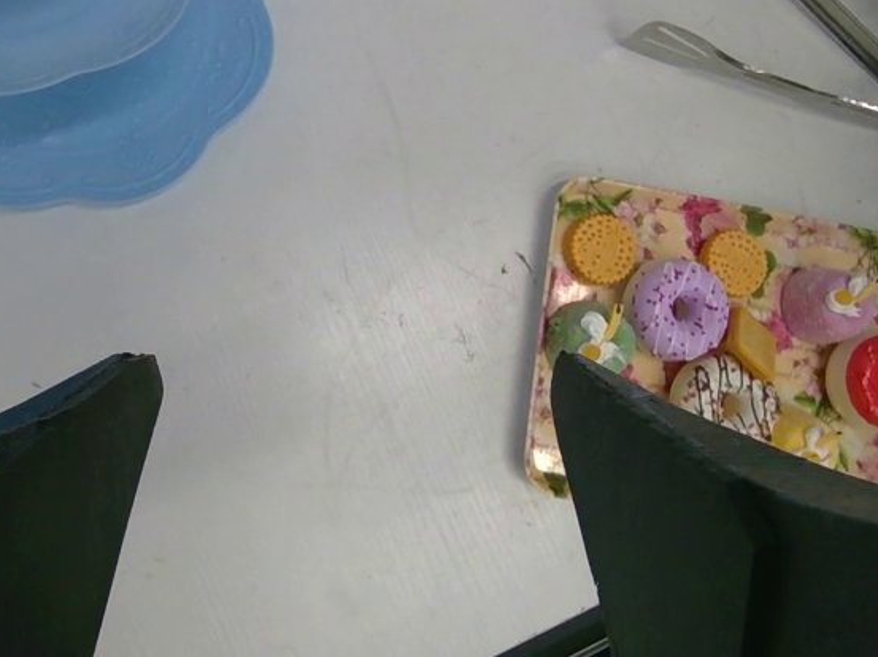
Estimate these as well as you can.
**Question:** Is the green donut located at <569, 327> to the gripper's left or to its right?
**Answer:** right

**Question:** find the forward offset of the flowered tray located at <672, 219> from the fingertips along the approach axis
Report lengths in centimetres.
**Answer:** 26

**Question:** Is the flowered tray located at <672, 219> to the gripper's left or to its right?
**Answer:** right

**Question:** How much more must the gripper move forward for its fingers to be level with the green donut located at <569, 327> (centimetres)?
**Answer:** 18

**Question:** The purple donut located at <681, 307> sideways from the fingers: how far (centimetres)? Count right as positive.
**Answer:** +22

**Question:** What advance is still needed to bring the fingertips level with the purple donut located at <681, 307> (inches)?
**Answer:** 8

